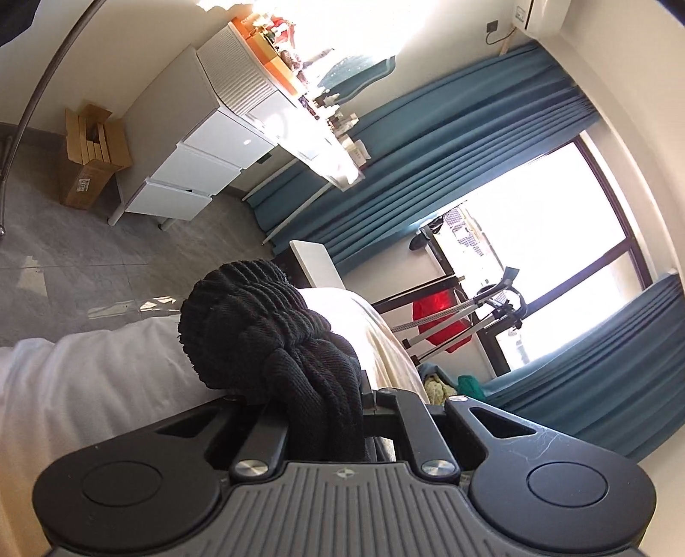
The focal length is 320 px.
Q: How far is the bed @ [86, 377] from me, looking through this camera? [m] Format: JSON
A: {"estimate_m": 0.177}
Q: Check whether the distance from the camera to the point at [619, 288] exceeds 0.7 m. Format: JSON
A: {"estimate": true}
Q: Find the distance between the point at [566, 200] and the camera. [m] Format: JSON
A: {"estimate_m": 1.777}
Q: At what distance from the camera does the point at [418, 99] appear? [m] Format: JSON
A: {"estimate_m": 1.740}
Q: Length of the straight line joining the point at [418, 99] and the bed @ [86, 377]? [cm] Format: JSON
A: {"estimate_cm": 217.0}
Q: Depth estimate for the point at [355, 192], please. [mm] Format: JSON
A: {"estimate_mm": 1902}
